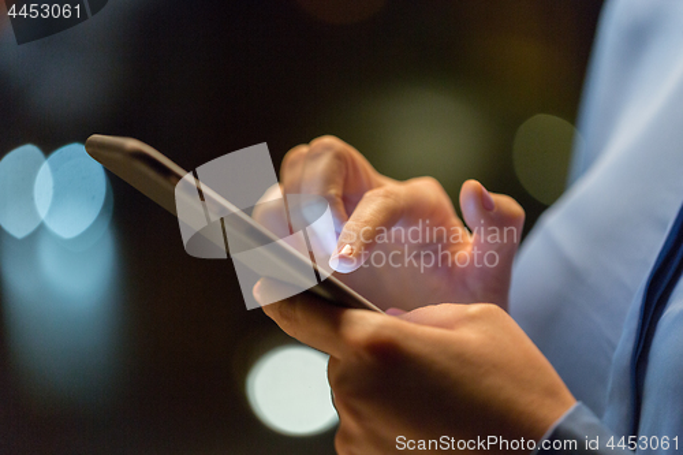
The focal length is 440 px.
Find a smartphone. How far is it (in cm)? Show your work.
Pixel: (238, 222)
Endpoints: (90, 137), (380, 312)
Span in the image = √((380 − 90)² + (312 − 137)²) = 339 px
True span ≈ 13.5 cm
Depth = focal length × true span / span in the image = 440 × 13.5 / 339 = 17.5 cm
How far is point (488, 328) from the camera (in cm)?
20.1
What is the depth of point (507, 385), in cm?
18.8
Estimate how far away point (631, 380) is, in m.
0.25
